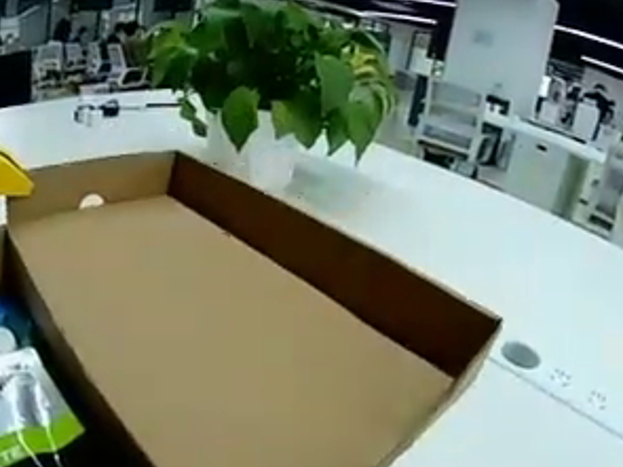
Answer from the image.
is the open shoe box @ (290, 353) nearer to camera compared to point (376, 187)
Yes
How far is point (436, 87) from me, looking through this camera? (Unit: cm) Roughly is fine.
317 centimetres
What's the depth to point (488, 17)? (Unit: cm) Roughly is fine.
481 centimetres
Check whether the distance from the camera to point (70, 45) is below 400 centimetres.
No
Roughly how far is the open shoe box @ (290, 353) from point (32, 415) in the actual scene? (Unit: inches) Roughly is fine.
5 inches
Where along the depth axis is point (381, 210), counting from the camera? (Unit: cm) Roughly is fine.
67 centimetres
